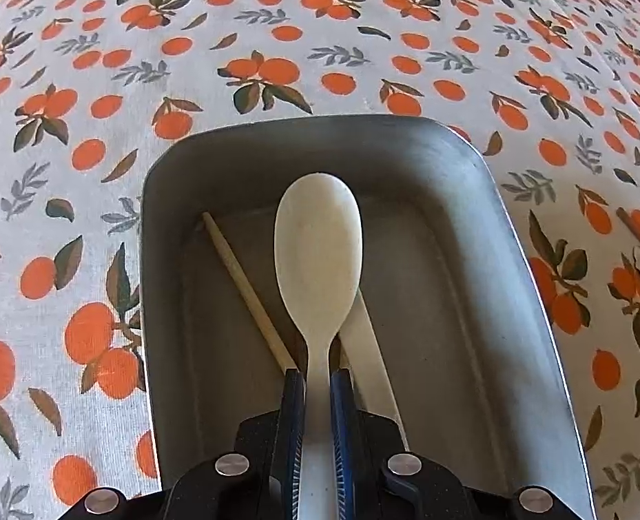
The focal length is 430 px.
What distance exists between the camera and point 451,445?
0.152m

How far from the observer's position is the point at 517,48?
0.939ft

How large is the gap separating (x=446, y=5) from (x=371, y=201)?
235 mm

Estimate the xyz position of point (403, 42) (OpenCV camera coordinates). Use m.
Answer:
(0.058, -0.153, 0.266)

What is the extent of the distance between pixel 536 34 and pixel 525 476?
1.157 feet

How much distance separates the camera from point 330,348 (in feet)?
0.456

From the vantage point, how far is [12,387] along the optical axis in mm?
143

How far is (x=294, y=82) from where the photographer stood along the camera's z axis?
0.234 meters

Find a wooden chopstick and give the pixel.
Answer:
(244,283)

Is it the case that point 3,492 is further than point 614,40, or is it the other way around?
point 614,40

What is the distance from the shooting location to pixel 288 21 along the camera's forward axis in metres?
0.266

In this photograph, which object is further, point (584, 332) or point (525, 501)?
point (584, 332)

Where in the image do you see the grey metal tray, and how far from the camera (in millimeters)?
(513, 252), 135 millimeters

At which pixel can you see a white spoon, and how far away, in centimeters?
[317, 249], 15.2 centimeters

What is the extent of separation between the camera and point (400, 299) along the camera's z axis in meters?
0.177

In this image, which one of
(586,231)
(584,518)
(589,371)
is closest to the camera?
(584,518)

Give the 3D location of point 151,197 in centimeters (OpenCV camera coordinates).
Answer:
(-5.5, -2.1, 13.1)

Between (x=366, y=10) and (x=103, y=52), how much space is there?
0.195m

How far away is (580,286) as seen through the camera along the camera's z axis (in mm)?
192

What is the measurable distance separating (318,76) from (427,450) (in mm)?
209
